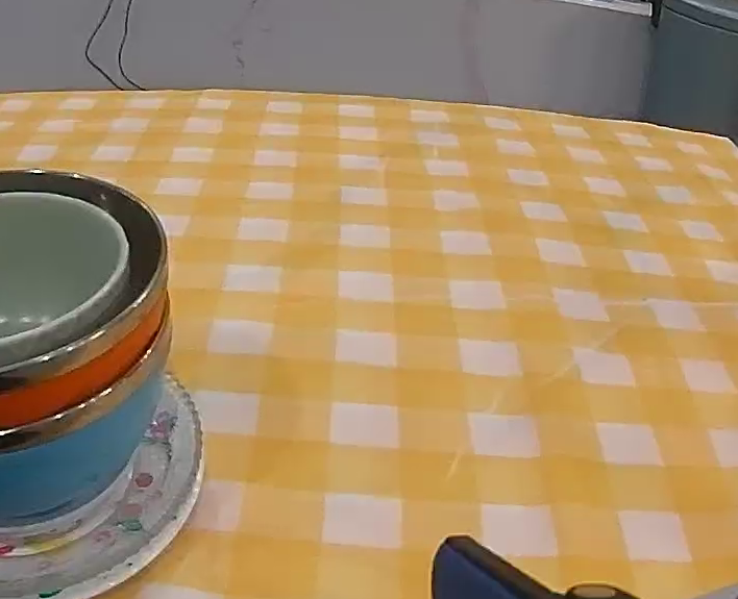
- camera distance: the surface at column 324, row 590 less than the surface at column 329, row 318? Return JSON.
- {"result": true}
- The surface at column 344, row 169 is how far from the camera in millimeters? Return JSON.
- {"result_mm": 552}
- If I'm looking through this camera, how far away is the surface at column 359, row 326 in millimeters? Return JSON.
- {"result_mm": 398}
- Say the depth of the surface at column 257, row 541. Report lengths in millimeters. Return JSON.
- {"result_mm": 281}
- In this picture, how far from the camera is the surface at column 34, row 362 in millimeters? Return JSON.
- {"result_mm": 196}
